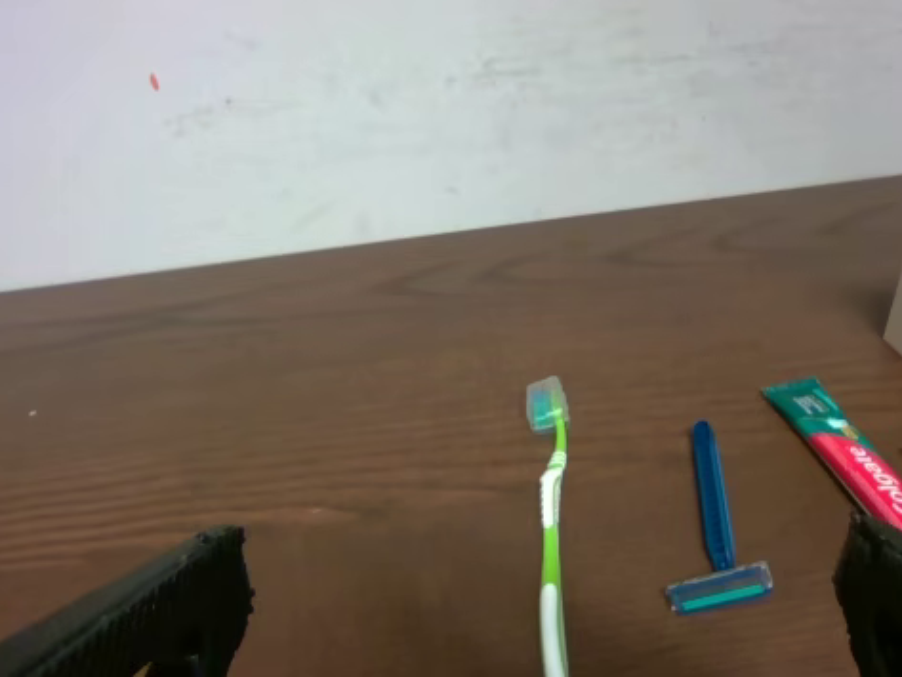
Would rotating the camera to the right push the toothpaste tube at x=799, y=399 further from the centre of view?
No.
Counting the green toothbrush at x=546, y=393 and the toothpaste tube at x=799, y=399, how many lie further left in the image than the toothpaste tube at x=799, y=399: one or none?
One.
